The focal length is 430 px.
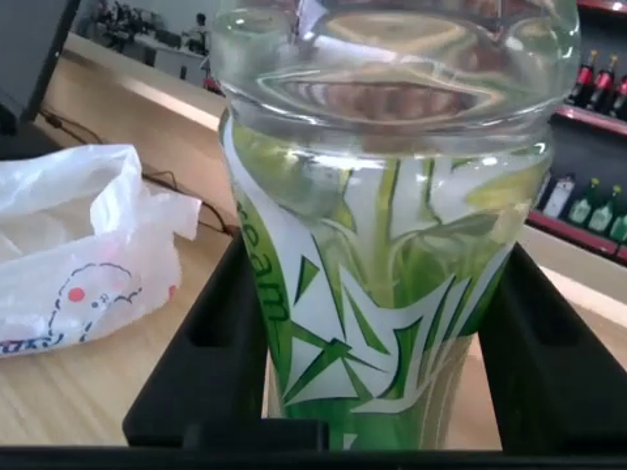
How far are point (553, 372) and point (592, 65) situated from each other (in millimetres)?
2162

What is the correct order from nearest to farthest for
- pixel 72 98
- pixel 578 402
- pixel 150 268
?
pixel 578 402 → pixel 150 268 → pixel 72 98

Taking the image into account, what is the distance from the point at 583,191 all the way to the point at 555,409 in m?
1.938

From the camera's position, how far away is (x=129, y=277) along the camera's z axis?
1.305ft

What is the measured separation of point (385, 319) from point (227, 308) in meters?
0.035

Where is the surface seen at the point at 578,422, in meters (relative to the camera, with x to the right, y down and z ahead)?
(0.040, 0.028, 0.062)

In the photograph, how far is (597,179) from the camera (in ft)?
5.555

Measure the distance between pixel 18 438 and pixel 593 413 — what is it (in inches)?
14.07

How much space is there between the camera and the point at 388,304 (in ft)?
0.246

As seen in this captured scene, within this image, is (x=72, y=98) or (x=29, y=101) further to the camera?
(x=72, y=98)

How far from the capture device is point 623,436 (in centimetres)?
6.0

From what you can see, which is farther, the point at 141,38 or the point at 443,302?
the point at 141,38

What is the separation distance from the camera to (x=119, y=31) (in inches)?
160.74

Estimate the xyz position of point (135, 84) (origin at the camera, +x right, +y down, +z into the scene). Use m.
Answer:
(-0.286, -0.242, 0.709)

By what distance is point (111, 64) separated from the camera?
770 mm

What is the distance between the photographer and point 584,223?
5.346 ft

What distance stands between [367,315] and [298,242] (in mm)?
18

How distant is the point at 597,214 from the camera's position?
1.594 m

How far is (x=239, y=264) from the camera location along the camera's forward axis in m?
0.102

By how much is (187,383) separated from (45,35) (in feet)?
2.184

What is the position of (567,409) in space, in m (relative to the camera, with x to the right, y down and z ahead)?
(0.040, 0.027, 0.064)

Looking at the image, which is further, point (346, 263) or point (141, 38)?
point (141, 38)

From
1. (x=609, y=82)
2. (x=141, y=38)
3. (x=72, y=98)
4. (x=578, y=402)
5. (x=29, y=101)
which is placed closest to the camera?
(x=578, y=402)
